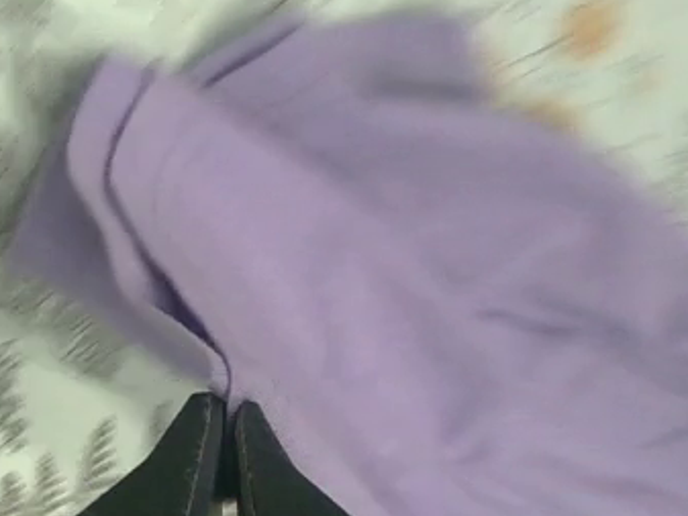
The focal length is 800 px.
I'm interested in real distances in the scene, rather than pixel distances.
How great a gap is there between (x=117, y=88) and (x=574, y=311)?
0.530 ft

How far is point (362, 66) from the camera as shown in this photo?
22.7 cm

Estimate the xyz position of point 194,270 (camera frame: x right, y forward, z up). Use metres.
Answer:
(-0.037, 0.197, -0.003)

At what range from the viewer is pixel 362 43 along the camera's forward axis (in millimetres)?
228

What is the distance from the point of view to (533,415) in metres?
0.27

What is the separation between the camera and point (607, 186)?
0.26 metres

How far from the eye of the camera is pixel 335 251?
0.713ft

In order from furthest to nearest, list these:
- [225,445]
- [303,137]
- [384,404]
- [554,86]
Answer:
[554,86] > [384,404] > [303,137] > [225,445]

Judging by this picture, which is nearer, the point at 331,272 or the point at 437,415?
the point at 331,272

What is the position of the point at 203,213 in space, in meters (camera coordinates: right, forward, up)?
(-0.035, 0.195, 0.011)

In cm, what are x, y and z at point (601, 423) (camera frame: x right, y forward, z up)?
(8.7, 28.5, -5.7)

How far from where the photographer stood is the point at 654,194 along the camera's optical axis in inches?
11.78

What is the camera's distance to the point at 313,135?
0.717ft

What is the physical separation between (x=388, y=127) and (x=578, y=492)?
0.15 metres

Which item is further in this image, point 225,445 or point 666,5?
point 666,5

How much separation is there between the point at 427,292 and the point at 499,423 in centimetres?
5.6

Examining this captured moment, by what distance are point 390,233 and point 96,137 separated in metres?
0.09

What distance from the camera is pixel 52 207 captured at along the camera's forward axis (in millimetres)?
196

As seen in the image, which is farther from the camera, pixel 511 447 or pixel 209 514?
pixel 511 447

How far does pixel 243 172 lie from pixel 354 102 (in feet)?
0.14

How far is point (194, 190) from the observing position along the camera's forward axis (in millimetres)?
193

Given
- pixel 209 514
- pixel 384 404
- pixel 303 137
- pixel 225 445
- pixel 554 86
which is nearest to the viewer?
pixel 209 514

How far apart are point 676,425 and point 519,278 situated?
99 millimetres
